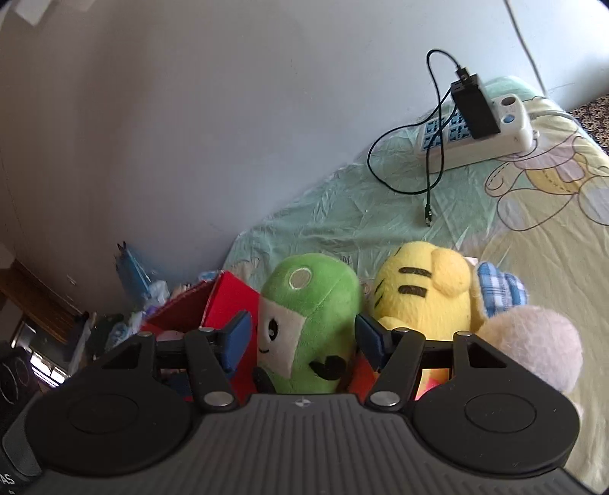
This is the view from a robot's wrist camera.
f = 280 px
The depth at the white power strip seen at [501, 144] is 29 centimetres.
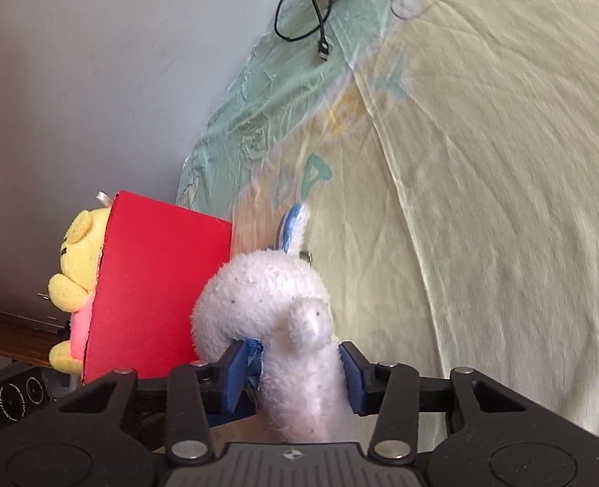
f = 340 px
The depth at the red cardboard box seen at [155, 288] is 28 centimetres.
